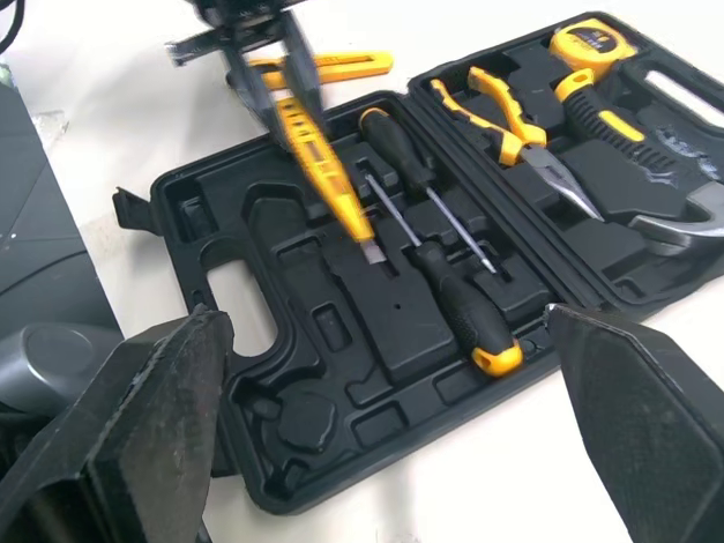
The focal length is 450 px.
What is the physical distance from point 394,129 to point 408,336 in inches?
5.95

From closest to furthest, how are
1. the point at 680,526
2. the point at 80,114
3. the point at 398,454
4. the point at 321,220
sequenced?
the point at 680,526 < the point at 398,454 < the point at 321,220 < the point at 80,114

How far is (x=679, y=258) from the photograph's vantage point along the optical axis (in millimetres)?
257

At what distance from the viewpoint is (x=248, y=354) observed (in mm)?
255

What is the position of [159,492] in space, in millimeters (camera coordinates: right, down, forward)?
(-28, 31, 62)

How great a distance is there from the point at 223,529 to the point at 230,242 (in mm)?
156

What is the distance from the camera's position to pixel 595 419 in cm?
8.2

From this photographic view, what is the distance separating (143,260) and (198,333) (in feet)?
0.828

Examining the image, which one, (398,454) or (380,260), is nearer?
(398,454)

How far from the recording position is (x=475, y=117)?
0.314m

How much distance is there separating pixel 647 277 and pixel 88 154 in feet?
1.356

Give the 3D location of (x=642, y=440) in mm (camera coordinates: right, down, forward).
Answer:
(42, 26, 68)

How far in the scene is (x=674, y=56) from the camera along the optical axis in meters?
0.336

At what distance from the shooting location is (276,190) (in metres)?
0.304

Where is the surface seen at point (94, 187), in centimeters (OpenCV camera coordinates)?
(-20.6, -6.5, 34.7)

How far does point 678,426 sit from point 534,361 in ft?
0.554

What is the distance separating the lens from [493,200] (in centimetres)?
27.3

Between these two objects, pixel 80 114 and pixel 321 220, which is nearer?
pixel 321 220

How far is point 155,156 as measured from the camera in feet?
1.182

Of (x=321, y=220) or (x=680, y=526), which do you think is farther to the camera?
(x=321, y=220)

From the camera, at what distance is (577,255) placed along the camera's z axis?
24.8 cm

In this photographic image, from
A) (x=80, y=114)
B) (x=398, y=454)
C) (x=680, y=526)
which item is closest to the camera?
(x=680, y=526)

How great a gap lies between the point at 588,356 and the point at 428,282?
0.172 meters
